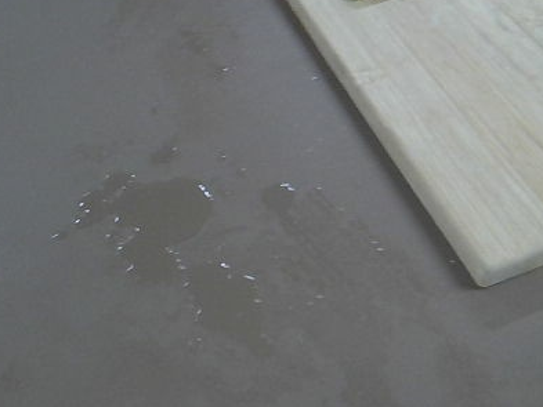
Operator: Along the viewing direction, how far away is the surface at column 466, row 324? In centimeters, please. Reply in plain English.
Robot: Looking through the camera, the surface at column 466, row 324 is about 29.1 cm away.
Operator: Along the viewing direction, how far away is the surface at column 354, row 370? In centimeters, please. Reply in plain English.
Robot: Looking through the camera, the surface at column 354, row 370 is about 28.4 cm away.
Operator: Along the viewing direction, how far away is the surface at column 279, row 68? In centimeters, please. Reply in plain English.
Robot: Looking through the camera, the surface at column 279, row 68 is about 41.9 cm away.
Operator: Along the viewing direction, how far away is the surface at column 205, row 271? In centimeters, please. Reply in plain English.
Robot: Looking through the camera, the surface at column 205, row 271 is about 32.7 cm away.
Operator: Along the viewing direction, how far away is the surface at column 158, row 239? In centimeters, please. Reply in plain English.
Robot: Looking through the camera, the surface at column 158, row 239 is about 34.4 cm away.
